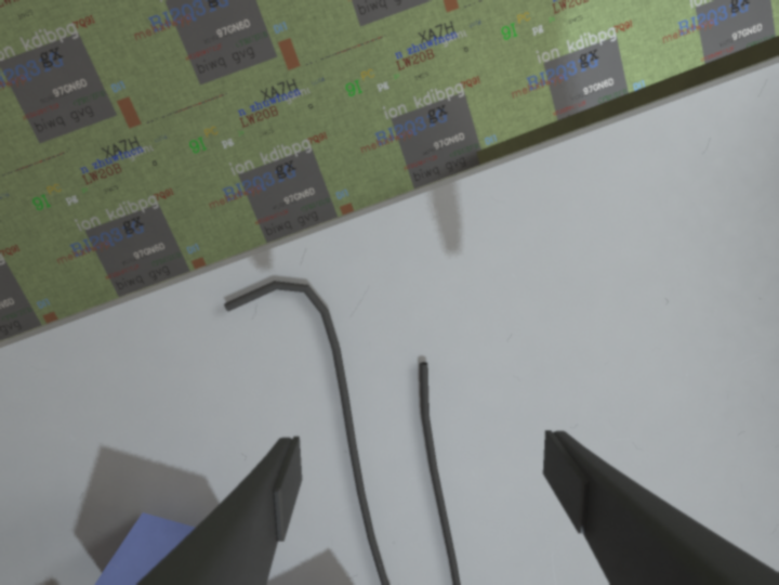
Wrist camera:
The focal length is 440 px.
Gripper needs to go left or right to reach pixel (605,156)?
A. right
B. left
A
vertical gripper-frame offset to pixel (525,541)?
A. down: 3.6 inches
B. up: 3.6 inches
A
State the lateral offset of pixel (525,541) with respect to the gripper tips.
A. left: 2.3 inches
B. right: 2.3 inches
B
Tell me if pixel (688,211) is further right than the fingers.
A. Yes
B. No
A
